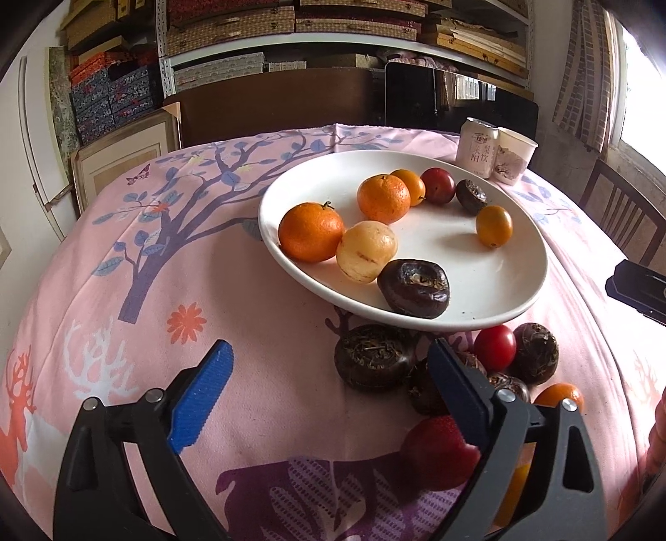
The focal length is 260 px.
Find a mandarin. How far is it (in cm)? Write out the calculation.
Position in the image: (311, 229)
Edges: (310, 202), (312, 262)
Span in the image = sqrt((312 - 310)**2 + (262 - 202)**2) = 60 px
True span ~ 4.0 cm
Distance from the camera = focal length * true span / span in the image = 260 * 4.0 / 60 = 17.3 cm
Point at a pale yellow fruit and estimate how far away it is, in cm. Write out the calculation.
Position in the image: (366, 246)
Edges: (344, 274), (385, 225)
Span in the image = sqrt((385 - 344)**2 + (274 - 225)**2) = 64 px
True span ~ 3.9 cm
Distance from the camera = focal length * true span / span in the image = 260 * 3.9 / 64 = 15.8 cm
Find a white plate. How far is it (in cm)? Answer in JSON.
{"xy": [493, 284], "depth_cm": 17.0}
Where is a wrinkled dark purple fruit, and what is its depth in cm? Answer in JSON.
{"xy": [375, 357], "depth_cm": 11.8}
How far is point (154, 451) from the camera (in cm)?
4.2
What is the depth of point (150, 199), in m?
0.29
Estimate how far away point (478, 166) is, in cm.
31.9
